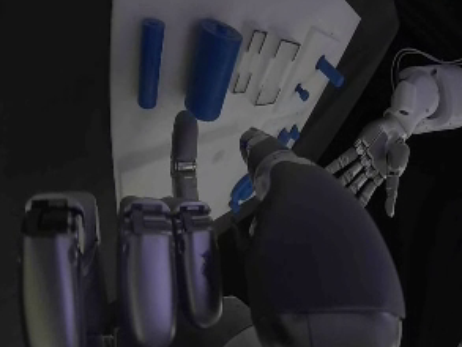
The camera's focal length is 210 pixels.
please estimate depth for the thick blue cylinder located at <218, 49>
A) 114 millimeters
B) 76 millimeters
A) 114 millimeters
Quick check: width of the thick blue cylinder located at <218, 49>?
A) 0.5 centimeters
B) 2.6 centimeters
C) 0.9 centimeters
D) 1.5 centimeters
B) 2.6 centimeters
